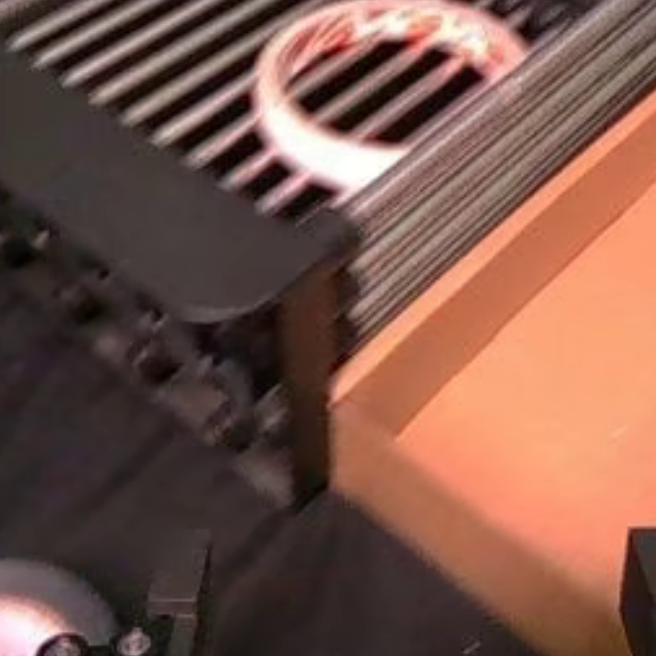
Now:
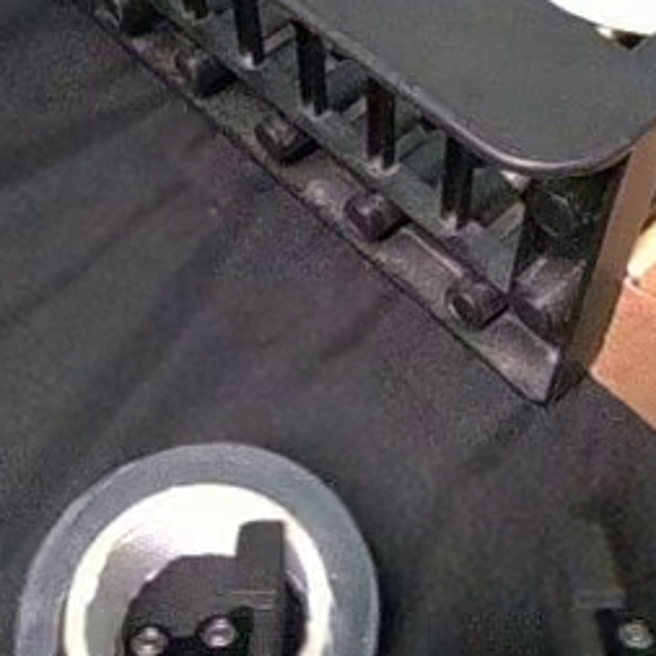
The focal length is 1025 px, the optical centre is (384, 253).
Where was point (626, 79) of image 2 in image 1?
[287, 246]
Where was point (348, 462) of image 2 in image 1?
[125, 574]
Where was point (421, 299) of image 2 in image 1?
[192, 431]
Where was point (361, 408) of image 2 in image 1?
[138, 526]
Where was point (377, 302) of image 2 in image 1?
[157, 436]
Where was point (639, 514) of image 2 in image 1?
[369, 596]
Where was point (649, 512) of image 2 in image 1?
[378, 593]
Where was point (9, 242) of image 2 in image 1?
out of view
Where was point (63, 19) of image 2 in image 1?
out of view
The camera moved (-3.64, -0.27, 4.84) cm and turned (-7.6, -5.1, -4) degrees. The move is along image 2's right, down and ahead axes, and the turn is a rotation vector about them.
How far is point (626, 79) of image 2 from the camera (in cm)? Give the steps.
Match in image 1: (287, 246)
Lens distortion: small
Without the rotation = (287, 246) rotated by (7.6, 5.1, 4) degrees = (384, 106)
Disparity in x = 384 - 626 = -242 px
Pixels from centre = 384 - 384 = 0 px
Depth = (focal length × move right - pixels from centre × move ahead) / disparity = (1025 × (-3.64) - 0 × 4.84) / (-242) = (-3731 - 0) / (-242) = -3731 / (-242) = 15.4 cm
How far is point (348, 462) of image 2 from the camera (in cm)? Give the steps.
Match in image 1: (125, 574)
Lens distortion: small
Without the rotation = (125, 574) rotated by (7.6, 5.1, 4) degrees = (211, 411)
Disparity in x = 211 - 348 = -137 px
Pixels from centre = 211 - 384 = -173 px
Depth = (focal length × move right - pixels from centre × move ahead) / disparity = (1025 × (-3.64) - (-173) × 4.84) / (-137) = (-3731 - (-837.32)) / (-137) = -2893.68 / (-137) = 21.1 cm
